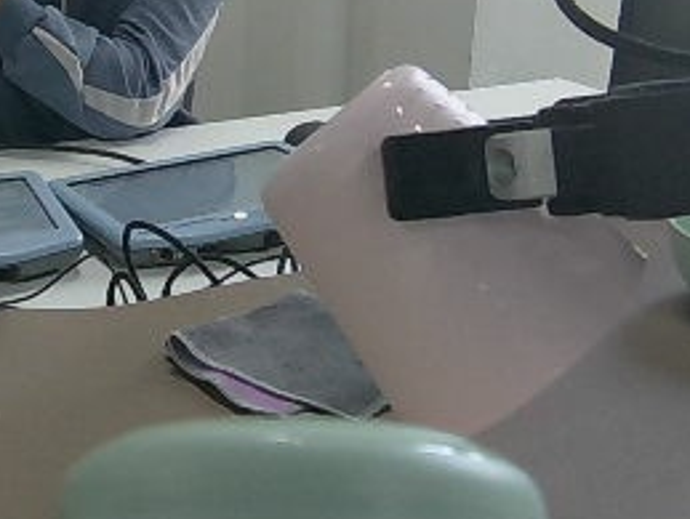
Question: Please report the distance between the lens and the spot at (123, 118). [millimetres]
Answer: 1434 millimetres from the camera.

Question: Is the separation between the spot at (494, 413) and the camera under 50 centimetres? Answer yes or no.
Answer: Yes

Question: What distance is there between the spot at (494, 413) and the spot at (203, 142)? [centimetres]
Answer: Best guess: 120.1 centimetres.

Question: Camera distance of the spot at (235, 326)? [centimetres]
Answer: 77.6 centimetres.

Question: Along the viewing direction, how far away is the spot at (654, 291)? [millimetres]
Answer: About 899 millimetres from the camera.

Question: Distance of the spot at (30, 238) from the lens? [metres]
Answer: 1.101 metres from the camera.

